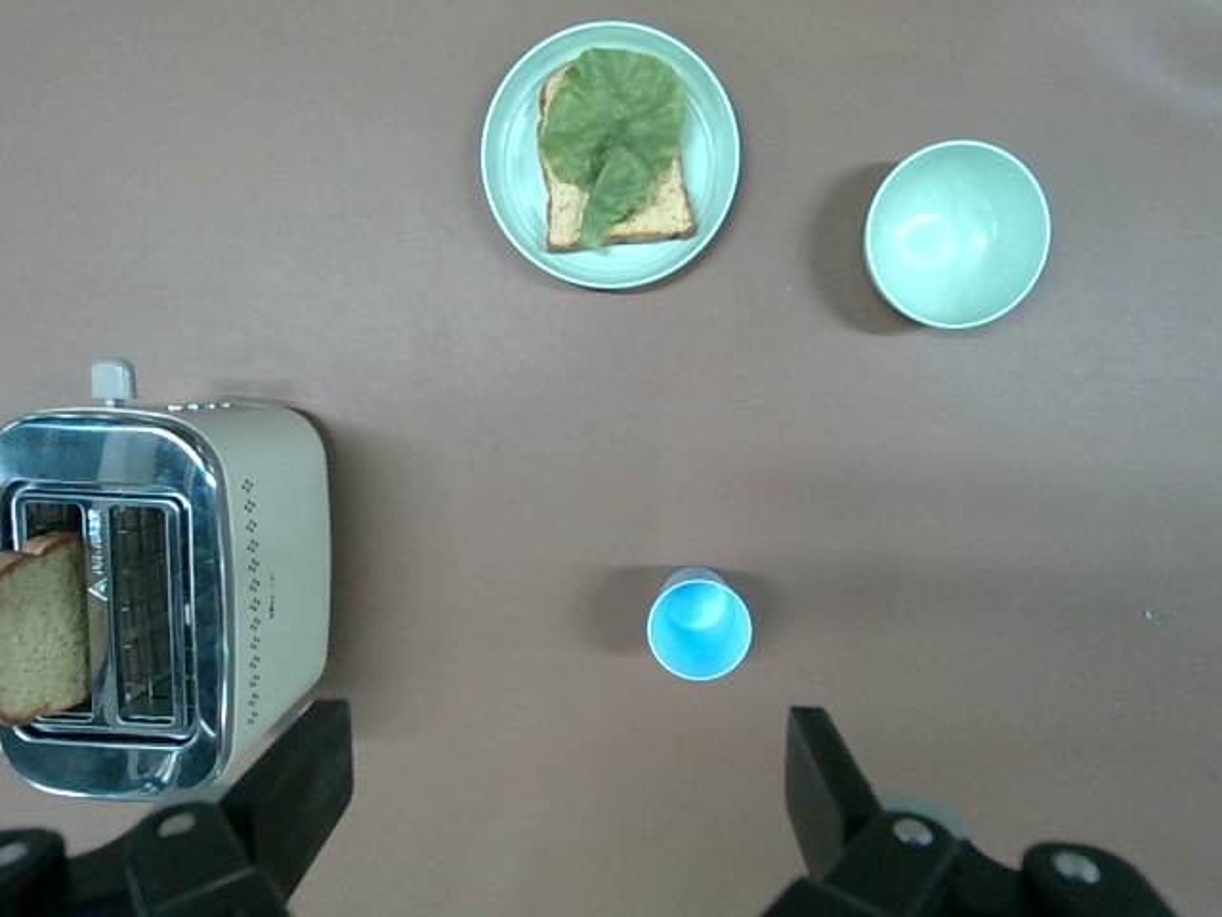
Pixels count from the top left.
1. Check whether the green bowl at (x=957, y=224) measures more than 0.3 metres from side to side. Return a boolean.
false
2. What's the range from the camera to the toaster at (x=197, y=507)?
about 0.446 metres
